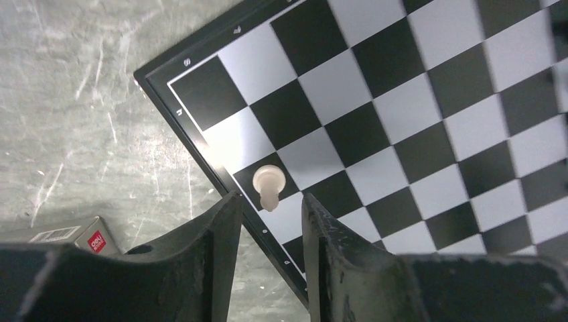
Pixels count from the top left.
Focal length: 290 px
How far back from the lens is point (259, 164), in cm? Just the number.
17.9

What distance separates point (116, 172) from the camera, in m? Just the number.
0.197

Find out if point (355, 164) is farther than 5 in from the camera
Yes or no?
Yes

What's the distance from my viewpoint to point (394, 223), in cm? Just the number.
19.9

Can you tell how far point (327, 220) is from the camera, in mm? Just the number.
103

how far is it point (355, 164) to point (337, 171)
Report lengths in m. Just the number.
0.012

